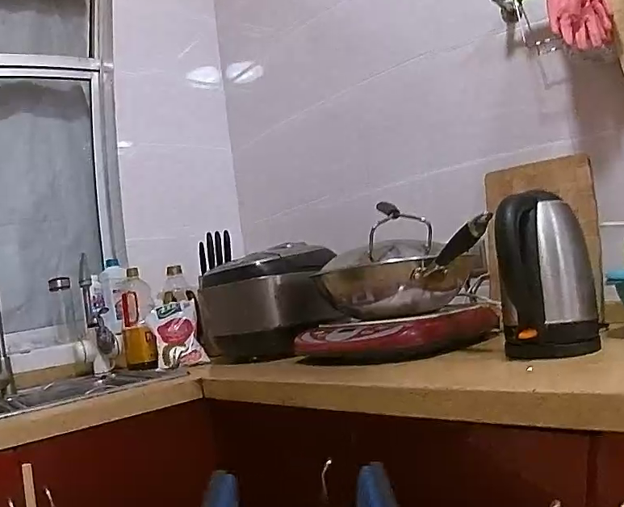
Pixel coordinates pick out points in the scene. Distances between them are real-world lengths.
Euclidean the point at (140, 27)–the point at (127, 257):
88.0 cm
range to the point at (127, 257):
146.4 cm
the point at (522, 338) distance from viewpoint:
60.9 cm
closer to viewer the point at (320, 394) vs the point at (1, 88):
the point at (320, 394)
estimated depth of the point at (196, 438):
88.8 cm
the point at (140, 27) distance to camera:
163.2 cm
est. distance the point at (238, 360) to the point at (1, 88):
127.8 cm
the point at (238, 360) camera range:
106.1 cm
